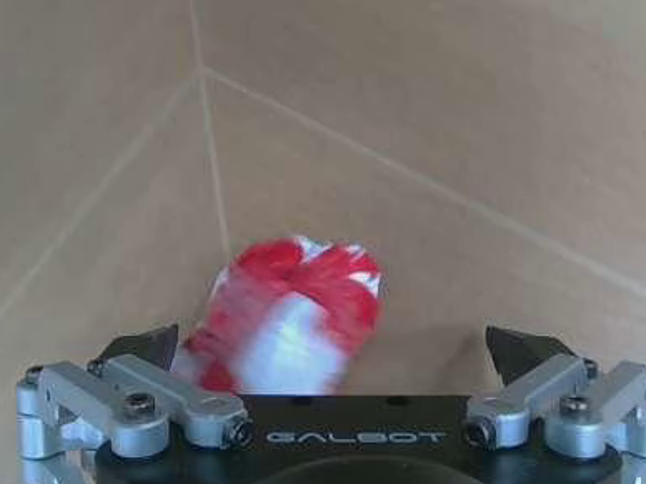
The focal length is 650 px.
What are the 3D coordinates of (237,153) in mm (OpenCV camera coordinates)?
(-38, -40, 288)

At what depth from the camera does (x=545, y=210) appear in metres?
0.254

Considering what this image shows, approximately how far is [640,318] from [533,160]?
0.070 m

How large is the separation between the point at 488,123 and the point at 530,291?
0.235 feet

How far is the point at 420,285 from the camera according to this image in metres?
0.252

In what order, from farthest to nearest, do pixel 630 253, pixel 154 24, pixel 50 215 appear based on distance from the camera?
pixel 154 24 → pixel 50 215 → pixel 630 253

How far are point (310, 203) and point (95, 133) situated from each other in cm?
10.3

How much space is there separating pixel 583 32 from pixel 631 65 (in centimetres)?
2.4

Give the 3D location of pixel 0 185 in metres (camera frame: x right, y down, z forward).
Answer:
(-0.138, -0.024, 0.272)

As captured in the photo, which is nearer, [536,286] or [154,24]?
[536,286]

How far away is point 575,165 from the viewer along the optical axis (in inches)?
10.11

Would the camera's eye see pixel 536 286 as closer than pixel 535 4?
Yes

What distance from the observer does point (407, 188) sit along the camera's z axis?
268 mm

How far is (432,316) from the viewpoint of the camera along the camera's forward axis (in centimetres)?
24.6

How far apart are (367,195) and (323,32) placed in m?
0.083

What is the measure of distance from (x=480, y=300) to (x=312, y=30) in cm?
14.4

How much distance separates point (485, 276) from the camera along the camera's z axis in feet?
0.818

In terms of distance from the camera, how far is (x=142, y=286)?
266 mm

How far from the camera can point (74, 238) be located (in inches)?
10.73

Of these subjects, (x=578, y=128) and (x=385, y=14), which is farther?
(x=385, y=14)

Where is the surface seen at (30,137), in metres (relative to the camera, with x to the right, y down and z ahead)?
(-0.129, -0.046, 0.280)

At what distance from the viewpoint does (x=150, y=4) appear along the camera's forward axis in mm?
307

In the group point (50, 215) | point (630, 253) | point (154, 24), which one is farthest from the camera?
point (154, 24)
